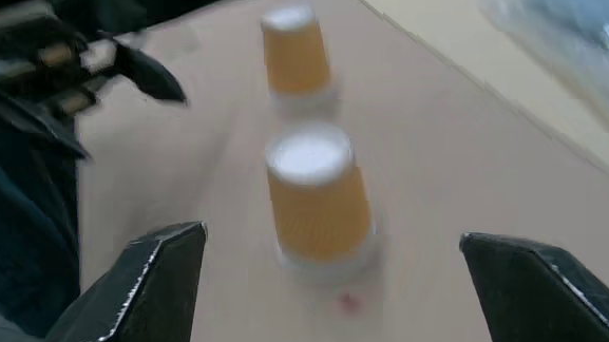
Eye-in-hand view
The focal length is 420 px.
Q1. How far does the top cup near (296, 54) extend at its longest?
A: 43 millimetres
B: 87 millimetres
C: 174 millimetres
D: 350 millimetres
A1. B

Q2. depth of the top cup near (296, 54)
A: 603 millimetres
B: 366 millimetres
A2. B

